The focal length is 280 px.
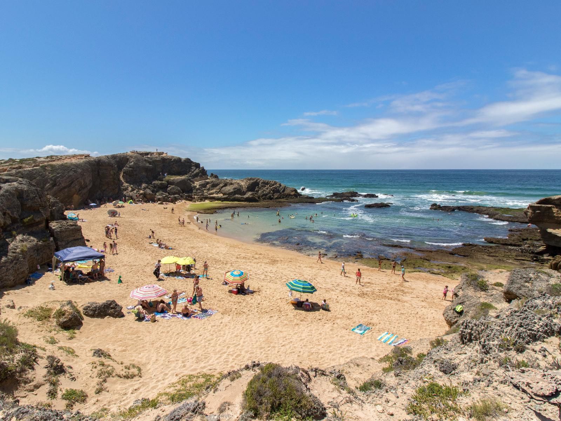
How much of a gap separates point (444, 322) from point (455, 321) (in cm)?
132

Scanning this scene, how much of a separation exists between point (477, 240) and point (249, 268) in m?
24.5

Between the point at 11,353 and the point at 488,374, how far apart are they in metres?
9.77

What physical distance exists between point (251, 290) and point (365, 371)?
8.52 meters

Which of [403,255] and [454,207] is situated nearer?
[403,255]

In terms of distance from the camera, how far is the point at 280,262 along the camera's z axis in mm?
21297

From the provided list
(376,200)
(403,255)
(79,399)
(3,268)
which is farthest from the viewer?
(376,200)

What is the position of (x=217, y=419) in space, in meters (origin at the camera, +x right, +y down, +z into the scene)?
(-1.05, 3.50, 4.64)

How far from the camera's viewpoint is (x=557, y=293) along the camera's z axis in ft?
26.7

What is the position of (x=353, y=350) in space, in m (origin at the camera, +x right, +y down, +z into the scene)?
(2.56, 4.92, 9.76)

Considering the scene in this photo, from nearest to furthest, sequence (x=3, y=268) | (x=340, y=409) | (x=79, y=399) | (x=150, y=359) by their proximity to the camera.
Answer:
(x=340, y=409)
(x=79, y=399)
(x=150, y=359)
(x=3, y=268)

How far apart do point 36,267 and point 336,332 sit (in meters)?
14.8

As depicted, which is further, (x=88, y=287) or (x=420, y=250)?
(x=420, y=250)

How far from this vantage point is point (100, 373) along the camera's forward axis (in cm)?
688

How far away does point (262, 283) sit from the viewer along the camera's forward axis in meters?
16.2

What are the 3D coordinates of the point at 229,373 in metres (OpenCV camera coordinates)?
(-1.13, 3.59, 6.12)

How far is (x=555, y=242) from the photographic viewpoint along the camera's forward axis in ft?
69.4

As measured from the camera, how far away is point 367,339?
10594 mm

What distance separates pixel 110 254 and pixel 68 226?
3.08 m

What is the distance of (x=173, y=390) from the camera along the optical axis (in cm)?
672

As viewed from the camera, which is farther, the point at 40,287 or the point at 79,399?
the point at 40,287

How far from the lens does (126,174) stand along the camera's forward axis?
5088cm

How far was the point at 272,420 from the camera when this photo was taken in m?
4.58
